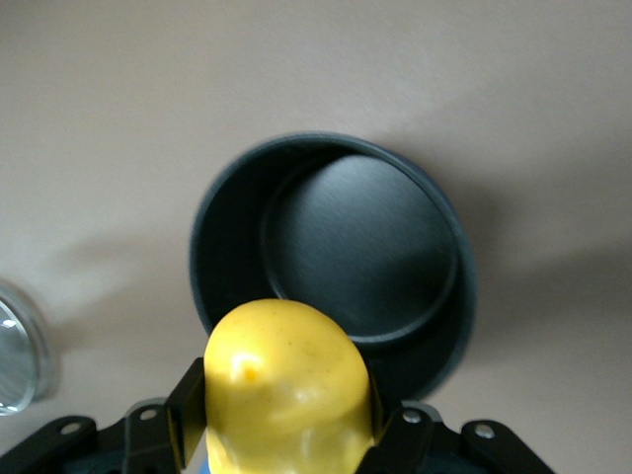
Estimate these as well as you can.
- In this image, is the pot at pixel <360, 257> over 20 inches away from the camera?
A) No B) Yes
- A) No
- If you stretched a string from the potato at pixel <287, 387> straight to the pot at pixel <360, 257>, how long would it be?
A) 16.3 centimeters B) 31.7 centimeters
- A) 16.3 centimeters
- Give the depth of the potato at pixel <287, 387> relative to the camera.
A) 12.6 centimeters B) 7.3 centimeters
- A) 12.6 centimeters
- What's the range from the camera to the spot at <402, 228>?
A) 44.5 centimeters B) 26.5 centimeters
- B) 26.5 centimeters
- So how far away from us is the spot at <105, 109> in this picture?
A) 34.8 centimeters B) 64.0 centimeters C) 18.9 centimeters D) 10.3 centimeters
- A) 34.8 centimeters
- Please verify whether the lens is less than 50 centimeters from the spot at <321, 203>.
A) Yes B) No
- A) Yes
